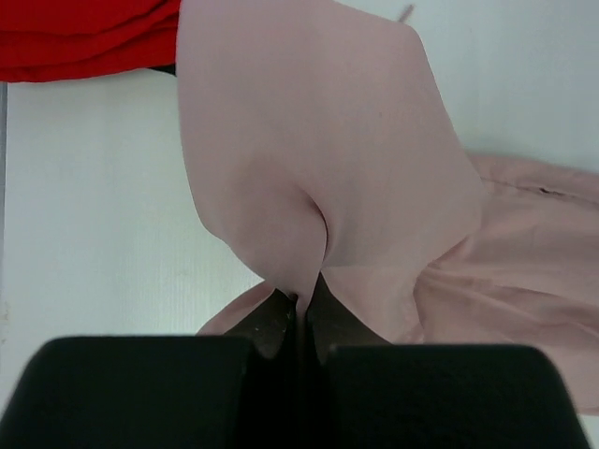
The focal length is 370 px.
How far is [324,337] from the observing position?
0.253 feet

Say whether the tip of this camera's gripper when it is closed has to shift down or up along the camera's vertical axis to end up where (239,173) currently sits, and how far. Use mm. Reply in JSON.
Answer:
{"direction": "up", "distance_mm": 42}

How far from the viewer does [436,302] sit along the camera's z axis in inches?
13.37

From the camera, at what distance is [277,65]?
17.1 centimetres

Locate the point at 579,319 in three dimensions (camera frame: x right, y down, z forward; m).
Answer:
(0.246, 0.084, 0.324)

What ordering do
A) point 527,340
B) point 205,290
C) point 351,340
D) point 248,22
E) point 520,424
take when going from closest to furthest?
point 520,424 → point 351,340 → point 248,22 → point 527,340 → point 205,290

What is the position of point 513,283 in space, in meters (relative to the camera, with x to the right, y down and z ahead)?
(0.189, 0.052, 0.329)

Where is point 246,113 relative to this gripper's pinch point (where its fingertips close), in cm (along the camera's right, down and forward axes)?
(-2.5, -7.0, 1.7)

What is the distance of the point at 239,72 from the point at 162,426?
0.161m

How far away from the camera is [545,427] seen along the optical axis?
0.094 feet

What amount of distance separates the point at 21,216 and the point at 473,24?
538 mm

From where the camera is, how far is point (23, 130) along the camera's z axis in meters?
0.425

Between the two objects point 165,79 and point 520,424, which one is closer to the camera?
point 520,424

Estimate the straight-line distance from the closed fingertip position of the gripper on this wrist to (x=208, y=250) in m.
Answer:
0.267

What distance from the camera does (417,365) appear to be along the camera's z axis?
0.032 meters

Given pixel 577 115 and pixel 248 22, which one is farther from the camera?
pixel 577 115

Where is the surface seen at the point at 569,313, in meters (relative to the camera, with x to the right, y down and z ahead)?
(0.238, 0.079, 0.325)

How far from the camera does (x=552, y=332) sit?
1.075 feet

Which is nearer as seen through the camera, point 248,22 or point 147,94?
point 248,22

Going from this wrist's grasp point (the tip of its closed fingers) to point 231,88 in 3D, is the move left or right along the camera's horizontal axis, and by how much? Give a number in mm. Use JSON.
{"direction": "left", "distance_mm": 31}

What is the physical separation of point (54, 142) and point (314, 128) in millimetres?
379

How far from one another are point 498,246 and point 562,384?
1.108ft

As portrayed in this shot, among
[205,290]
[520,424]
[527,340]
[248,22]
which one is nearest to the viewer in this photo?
[520,424]

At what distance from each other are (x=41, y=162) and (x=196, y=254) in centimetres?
21.7

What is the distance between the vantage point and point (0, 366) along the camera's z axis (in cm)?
43.1

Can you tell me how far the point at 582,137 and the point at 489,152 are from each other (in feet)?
0.281

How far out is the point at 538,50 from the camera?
35.2cm
